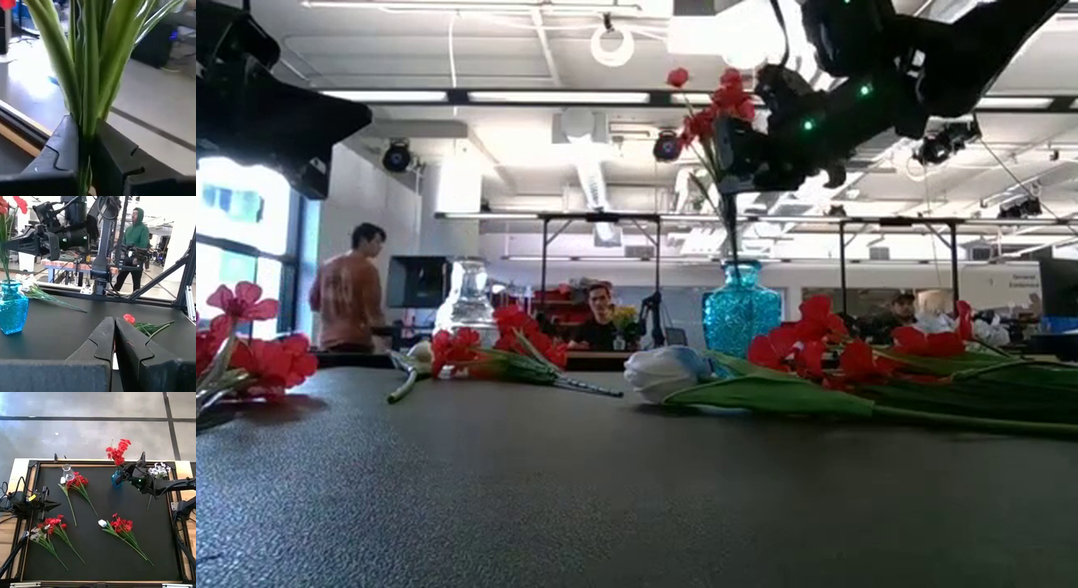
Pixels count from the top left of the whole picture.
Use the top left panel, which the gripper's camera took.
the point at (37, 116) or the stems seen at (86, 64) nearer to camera The stems seen at (86, 64).
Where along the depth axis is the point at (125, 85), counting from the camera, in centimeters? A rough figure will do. Approximately 241 cm.
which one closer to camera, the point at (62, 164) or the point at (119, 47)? The point at (62, 164).
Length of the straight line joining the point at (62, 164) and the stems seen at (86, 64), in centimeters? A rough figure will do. Approximately 4 cm.
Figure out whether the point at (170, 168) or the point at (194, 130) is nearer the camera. The point at (170, 168).
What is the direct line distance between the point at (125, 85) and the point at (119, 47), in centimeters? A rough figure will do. Approximately 233 cm.
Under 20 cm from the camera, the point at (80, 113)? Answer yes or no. Yes.
